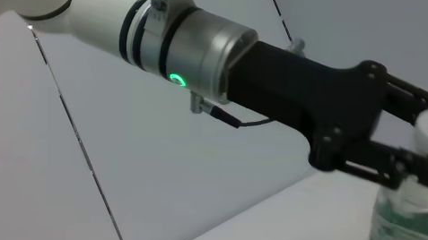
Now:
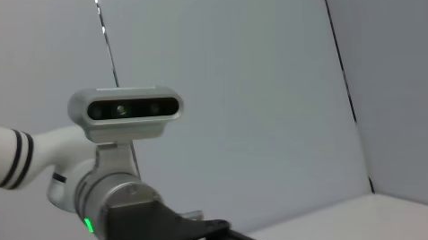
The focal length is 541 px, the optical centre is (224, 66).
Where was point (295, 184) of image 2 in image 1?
[262, 163]
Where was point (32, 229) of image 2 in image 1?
out of view
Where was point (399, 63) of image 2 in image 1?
[344, 20]
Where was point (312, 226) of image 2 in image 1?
[285, 201]
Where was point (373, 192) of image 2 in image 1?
hidden
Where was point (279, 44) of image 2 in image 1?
hidden
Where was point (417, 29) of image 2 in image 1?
out of view
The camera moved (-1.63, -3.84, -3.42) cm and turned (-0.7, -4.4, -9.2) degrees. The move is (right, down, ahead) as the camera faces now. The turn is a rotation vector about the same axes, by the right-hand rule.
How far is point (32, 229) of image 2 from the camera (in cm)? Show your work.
In image 1: out of view, so can't triangulate
Depth by eye ≈ 84.9 cm
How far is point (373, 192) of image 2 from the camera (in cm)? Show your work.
In image 1: hidden, so can't triangulate
Depth by eye ≈ 98.6 cm
